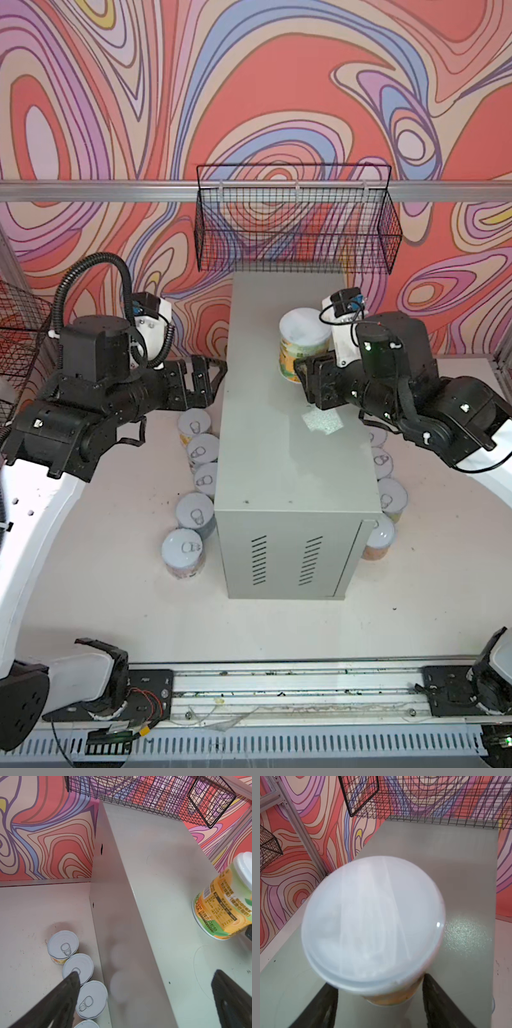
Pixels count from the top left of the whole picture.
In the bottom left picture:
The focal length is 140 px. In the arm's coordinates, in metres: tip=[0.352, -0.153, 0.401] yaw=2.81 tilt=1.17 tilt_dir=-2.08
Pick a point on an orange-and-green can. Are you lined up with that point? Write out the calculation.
Orange-and-green can: pixel (243, 898)
Where the gripper would land if lowered straight down: (91, 1009)
Offset right in the image ≈ 0.105 m
Offset up in the image ≈ 0.075 m
Image right, in the arm's axes = (cos(yaw), sin(yaw)) = (cos(2.81), sin(2.81)) = (-0.946, 0.326)
Image up, in the arm's axes = (-sin(yaw), cos(yaw)) = (-0.326, -0.946)
Move = offset right × image right + offset up × image up = 0.105 × (-0.946, 0.326) + 0.075 × (-0.326, -0.946) = (-0.124, -0.037) m
Target = tip + move = (0.352, -0.153) + (-0.124, -0.037) = (0.228, -0.190) m
Distance to move = √((-0.124)² + (-0.037)²) = 0.129 m
Lined up (within 0.02 m)? 0.129 ≥ 0.02, so no
